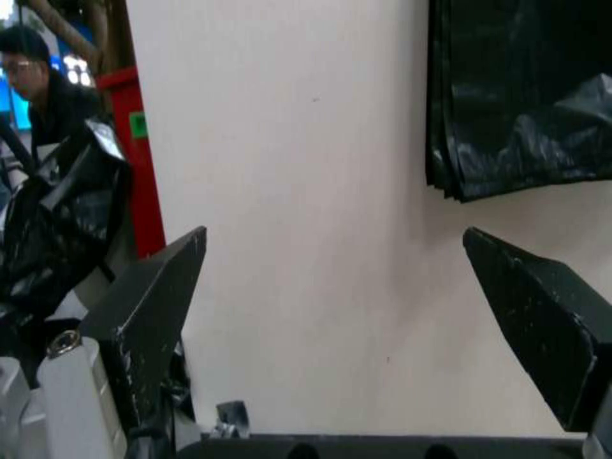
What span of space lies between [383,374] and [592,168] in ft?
1.14

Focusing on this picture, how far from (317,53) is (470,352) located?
412 mm

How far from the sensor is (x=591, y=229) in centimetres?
42.4

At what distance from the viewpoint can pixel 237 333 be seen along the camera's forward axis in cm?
53.8

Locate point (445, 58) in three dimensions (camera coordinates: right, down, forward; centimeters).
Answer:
(15.6, -14.6, 35.0)

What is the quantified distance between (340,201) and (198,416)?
40.9 centimetres

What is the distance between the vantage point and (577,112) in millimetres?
338

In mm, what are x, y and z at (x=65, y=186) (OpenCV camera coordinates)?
(-440, -59, 558)

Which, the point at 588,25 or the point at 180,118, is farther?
the point at 180,118

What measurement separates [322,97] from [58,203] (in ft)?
1.60

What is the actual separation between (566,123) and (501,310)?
347 mm

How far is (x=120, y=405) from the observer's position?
0.253 ft

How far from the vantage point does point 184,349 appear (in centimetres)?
56.0

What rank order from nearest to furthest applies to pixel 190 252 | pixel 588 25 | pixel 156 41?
pixel 190 252, pixel 588 25, pixel 156 41

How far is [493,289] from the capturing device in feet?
0.34

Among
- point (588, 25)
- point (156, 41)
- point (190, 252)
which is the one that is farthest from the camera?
point (156, 41)

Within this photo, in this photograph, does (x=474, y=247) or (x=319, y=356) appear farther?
(x=319, y=356)

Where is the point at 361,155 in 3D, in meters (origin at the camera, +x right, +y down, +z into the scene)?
(0.079, -0.081, 0.450)

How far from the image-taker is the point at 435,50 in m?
0.36

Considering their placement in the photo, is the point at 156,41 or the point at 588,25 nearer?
the point at 588,25

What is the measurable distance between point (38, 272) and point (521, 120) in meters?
0.77

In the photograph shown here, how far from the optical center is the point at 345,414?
54.0 centimetres

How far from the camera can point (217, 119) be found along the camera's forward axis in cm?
46.0
